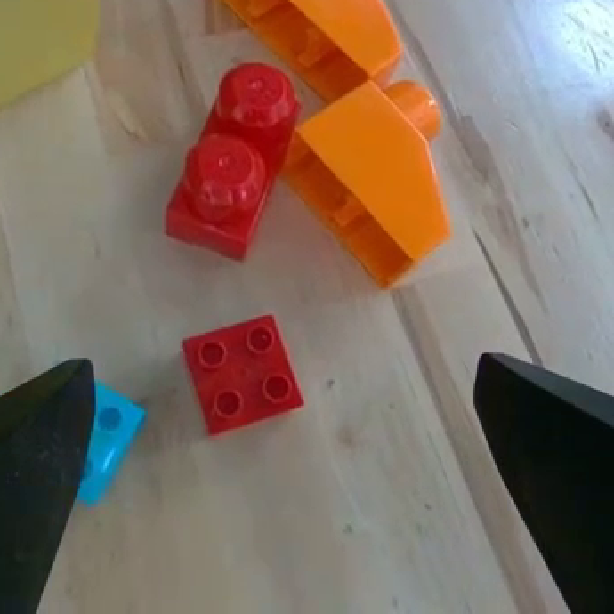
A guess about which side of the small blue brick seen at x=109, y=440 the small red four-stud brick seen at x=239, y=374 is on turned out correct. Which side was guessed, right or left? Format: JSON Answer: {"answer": "right"}
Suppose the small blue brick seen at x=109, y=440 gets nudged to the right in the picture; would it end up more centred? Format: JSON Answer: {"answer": "yes"}
